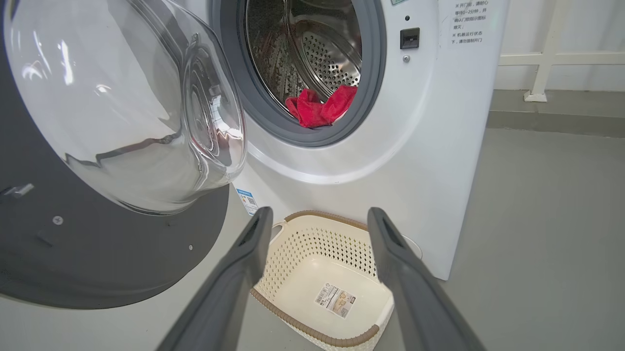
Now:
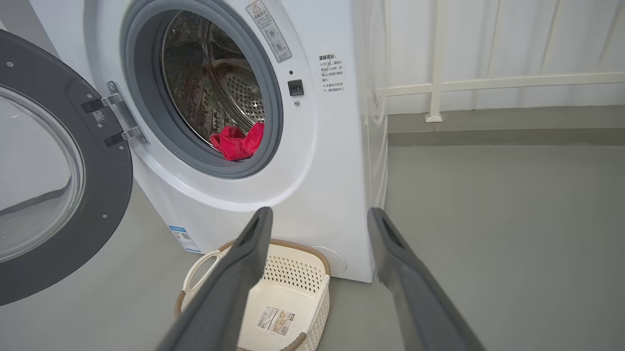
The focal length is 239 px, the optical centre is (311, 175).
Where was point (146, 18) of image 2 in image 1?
out of view
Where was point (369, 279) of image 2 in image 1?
[446, 276]
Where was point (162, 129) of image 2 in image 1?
[241, 89]
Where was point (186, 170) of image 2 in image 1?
[260, 134]
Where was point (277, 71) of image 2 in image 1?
[388, 17]
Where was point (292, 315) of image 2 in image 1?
[352, 298]
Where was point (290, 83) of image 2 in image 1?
[403, 32]
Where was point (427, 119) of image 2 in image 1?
[527, 97]
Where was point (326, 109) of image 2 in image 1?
[450, 67]
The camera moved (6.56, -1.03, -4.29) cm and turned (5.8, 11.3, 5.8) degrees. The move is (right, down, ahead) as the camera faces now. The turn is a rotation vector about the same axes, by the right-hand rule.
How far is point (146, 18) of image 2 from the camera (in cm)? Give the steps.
Same point in image 1: out of view, so can't triangulate
Depth by eye ~ 36.9 cm
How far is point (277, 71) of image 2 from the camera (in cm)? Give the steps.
Same point in image 1: (388, 17)
Lens distortion: small
Without the rotation = (388, 17) rotated by (-5.8, -11.3, -5.8) degrees = (322, 50)
Parallax in x = 322 - 277 = 45 px
Pixels from centre = 322 - 311 = 11 px
Depth = (focal length * move right - pixels from centre * move ahead) / parallax = (239 * 6.56 - 11 * (-4.29)) / 45 = (1567.84 - (-47.19)) / 45 = 1615.03 / 45 = 35.9 cm
